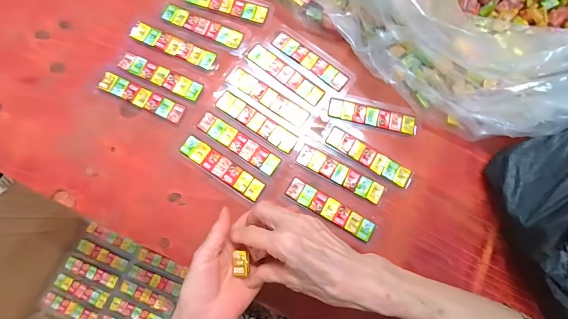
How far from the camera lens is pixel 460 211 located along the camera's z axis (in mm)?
399

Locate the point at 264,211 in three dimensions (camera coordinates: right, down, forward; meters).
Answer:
(-0.019, 0.051, 0.291)

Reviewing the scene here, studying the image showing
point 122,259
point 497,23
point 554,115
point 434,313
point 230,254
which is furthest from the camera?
point 122,259

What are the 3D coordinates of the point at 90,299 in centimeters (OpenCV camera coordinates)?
(-42.3, 30.7, 65.0)

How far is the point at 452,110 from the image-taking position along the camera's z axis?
38.7 centimetres

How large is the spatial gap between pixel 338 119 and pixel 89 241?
0.63 meters

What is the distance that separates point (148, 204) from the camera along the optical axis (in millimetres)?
381

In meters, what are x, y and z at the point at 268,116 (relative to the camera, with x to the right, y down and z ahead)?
(-0.020, -0.059, 0.402)

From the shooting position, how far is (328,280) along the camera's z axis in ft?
0.83

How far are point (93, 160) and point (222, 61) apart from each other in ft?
0.71

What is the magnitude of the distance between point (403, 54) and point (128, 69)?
0.39 metres

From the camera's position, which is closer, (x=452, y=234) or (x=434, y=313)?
(x=434, y=313)

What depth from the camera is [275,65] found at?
420 mm

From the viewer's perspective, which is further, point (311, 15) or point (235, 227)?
point (311, 15)

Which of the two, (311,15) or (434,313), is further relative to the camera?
(311,15)

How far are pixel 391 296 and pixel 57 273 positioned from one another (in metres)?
0.73

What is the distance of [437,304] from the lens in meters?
0.26

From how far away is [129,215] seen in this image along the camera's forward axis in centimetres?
37.8

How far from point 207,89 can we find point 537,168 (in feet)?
1.40

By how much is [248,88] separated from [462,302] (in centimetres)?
34.0

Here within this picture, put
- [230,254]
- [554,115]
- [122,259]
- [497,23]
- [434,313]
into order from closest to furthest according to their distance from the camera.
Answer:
1. [434,313]
2. [230,254]
3. [554,115]
4. [497,23]
5. [122,259]

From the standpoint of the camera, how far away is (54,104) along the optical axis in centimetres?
40.3

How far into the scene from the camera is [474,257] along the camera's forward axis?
383 millimetres
